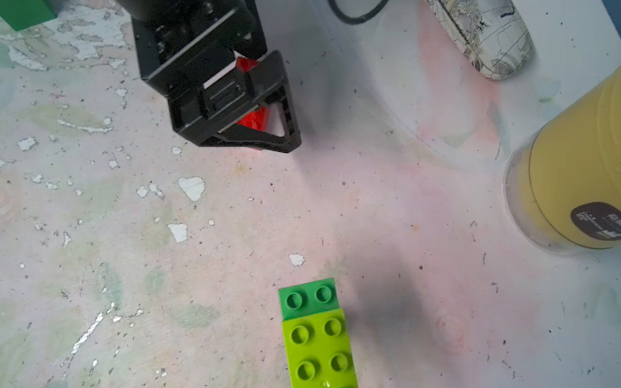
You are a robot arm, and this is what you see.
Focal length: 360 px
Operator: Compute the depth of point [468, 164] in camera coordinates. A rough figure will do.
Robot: 33 cm
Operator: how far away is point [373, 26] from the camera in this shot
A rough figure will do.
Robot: 36 cm
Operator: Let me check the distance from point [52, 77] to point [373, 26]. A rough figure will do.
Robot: 28 cm
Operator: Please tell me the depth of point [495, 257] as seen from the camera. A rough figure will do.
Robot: 31 cm
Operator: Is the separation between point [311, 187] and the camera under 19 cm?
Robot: no
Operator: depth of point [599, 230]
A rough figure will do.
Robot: 23 cm
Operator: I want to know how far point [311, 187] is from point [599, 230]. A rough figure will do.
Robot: 22 cm
